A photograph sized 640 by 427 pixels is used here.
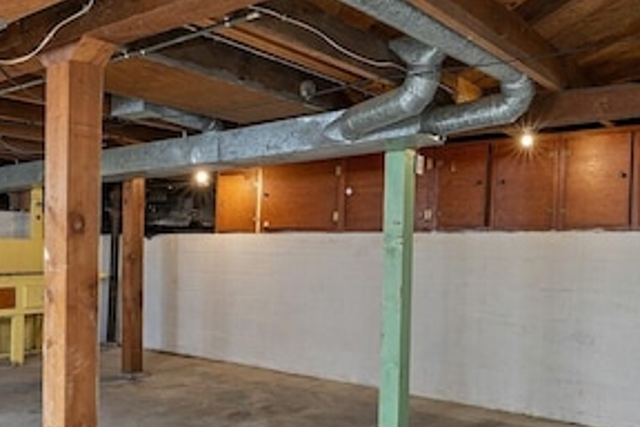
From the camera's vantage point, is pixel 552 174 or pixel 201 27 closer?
pixel 201 27

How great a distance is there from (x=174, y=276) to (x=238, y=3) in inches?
228

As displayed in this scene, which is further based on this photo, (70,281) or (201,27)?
(201,27)

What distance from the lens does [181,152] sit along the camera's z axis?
4707mm

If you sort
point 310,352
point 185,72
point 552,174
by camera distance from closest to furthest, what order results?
point 185,72 → point 552,174 → point 310,352

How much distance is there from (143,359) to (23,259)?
64.3 inches

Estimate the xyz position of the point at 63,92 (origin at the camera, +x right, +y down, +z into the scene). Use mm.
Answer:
(-847, -389, 2151)

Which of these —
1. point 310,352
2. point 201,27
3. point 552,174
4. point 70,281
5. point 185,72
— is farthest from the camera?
point 310,352

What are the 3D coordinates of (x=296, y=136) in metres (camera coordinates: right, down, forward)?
(-0.16, -0.45, 4.12)

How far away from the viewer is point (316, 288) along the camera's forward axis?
6082 mm

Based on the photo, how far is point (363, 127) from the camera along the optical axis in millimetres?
3710

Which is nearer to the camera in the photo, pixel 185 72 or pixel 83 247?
pixel 83 247

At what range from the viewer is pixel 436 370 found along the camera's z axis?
540 cm

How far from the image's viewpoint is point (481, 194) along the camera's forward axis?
5.35 m

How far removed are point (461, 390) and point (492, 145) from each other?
1.93 meters

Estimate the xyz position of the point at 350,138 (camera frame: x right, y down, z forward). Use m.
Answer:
(0.15, -0.40, 3.90)

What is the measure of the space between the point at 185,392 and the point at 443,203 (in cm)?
262

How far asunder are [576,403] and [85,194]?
13.0ft

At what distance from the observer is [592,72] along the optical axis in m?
3.95

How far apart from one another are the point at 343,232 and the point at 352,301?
0.63 m

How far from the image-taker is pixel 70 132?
2112 mm

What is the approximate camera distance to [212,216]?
783cm

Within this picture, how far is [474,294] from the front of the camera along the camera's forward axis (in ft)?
17.4
